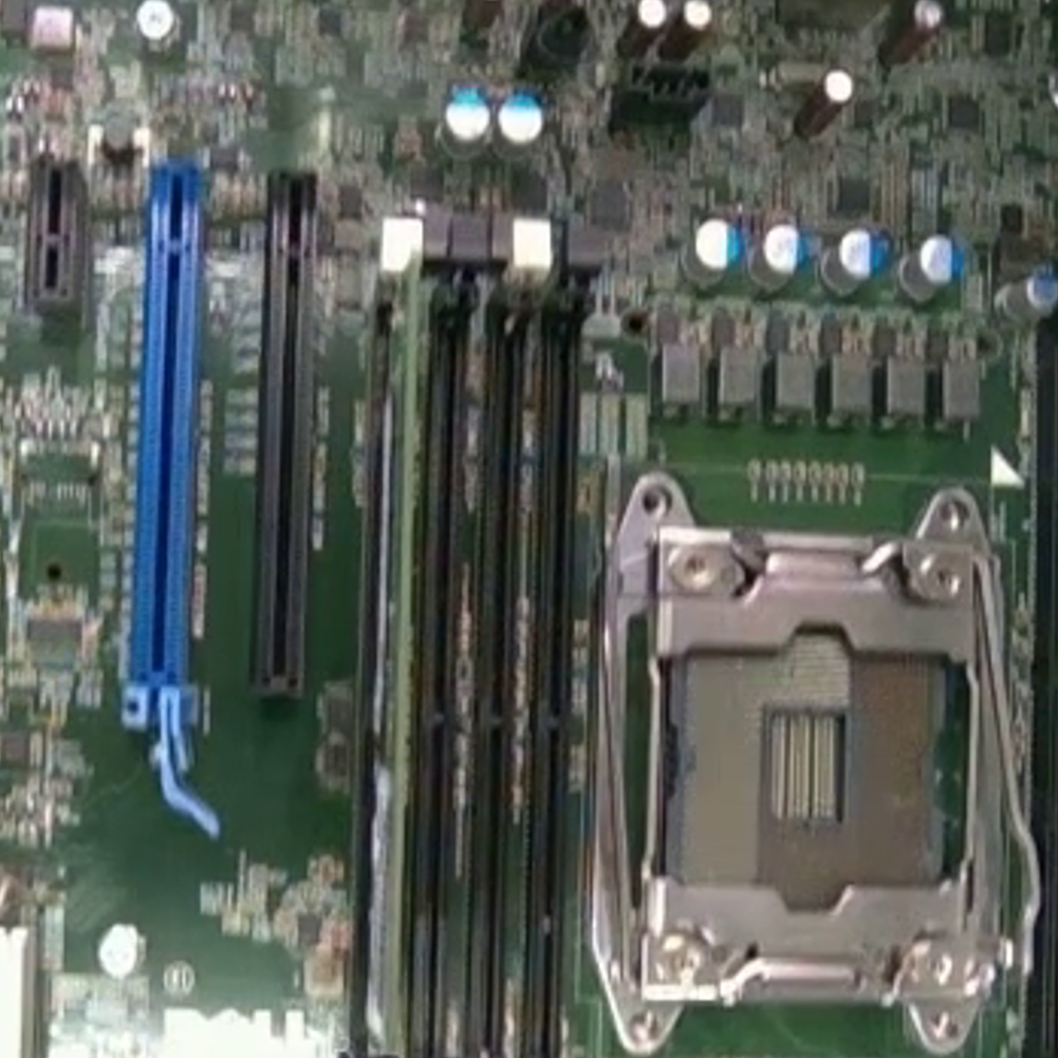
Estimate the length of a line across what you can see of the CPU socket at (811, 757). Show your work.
Physical size ≈ 8.3 cm
Edges: (811, 536), (811, 1001)
Size in the image = 1001 - 536 = 465 px
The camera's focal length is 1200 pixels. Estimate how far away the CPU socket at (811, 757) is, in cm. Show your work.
Depth = focal length * physical size / size in the image = 1200 * 8.3 / 465 = 21.4 cm
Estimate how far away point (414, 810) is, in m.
0.21
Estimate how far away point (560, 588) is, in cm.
21.5
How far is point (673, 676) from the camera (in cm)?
21.4
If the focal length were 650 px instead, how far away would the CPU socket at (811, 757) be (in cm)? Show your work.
Depth = focal length * physical size / size in the image = 650 * 8.3 / 465 = 11.6 cm
